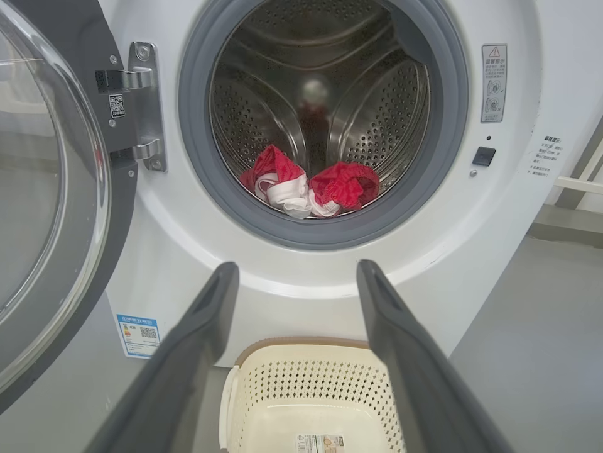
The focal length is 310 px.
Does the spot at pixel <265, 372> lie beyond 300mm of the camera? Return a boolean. True
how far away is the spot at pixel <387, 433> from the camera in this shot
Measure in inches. 19.9in
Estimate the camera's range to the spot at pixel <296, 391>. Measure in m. 0.532m
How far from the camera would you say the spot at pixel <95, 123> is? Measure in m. 0.265m
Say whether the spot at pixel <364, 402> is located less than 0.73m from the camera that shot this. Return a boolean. True
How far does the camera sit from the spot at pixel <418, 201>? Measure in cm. 41.9cm
